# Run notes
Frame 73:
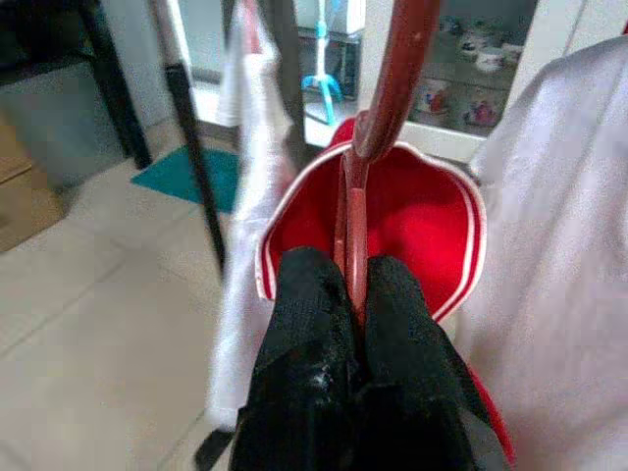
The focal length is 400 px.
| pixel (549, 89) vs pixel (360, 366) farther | pixel (549, 89) |
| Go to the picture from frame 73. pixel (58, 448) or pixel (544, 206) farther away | pixel (58, 448) |
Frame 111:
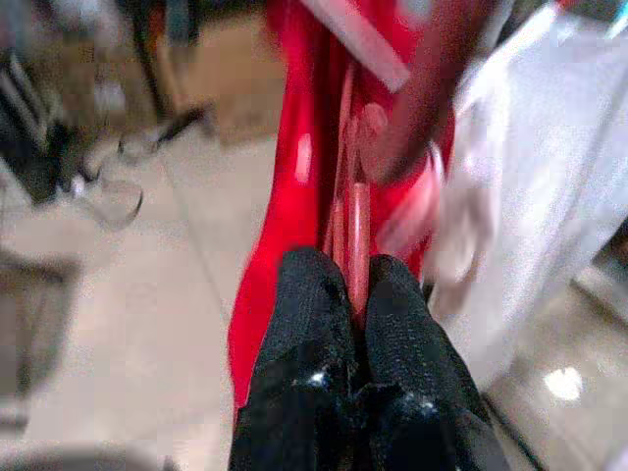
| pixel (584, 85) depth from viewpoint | 0.337 m |
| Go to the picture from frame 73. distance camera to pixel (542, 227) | 0.350 m |
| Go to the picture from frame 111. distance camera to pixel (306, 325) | 0.063 m |
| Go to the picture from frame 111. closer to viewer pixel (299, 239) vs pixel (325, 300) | pixel (325, 300) |
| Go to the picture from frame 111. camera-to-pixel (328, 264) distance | 0.079 m |
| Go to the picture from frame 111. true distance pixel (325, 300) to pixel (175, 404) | 0.924 m |
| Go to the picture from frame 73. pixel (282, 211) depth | 0.138 m |
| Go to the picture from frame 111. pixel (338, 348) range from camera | 0.061 m |
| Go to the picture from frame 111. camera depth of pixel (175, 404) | 0.863 m |
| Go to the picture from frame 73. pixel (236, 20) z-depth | 0.394 m |
